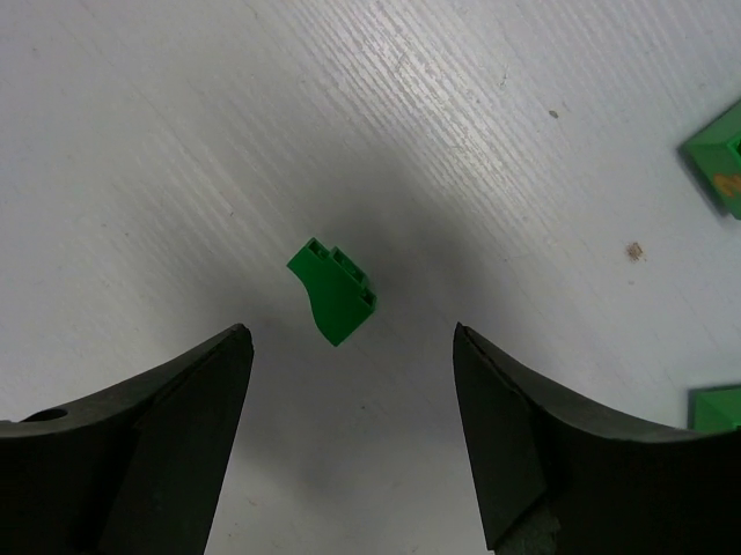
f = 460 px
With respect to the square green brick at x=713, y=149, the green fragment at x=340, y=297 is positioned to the left in the frame.
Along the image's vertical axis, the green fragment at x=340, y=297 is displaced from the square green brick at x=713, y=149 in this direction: down.
